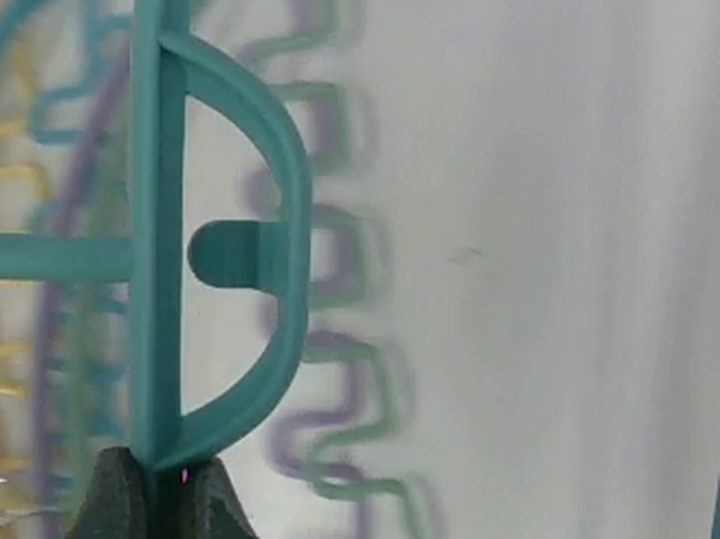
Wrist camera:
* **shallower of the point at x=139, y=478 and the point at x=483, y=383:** The point at x=139, y=478.
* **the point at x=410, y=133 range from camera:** 354 millimeters.
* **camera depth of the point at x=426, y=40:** 359 millimeters.
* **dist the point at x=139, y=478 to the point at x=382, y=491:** 218 millimeters.
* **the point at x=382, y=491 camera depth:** 333 millimeters.
